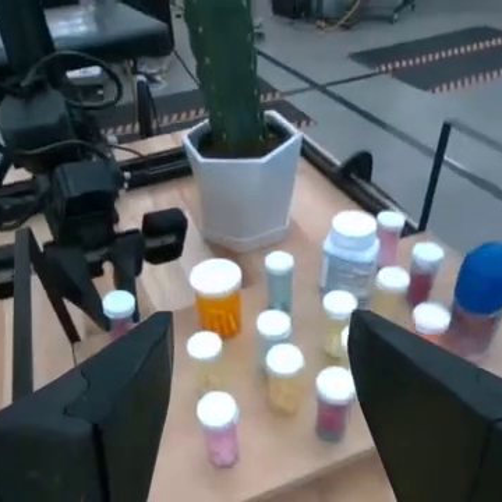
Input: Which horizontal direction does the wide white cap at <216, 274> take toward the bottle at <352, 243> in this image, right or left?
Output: right
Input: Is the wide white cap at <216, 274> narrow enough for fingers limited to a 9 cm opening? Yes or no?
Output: yes
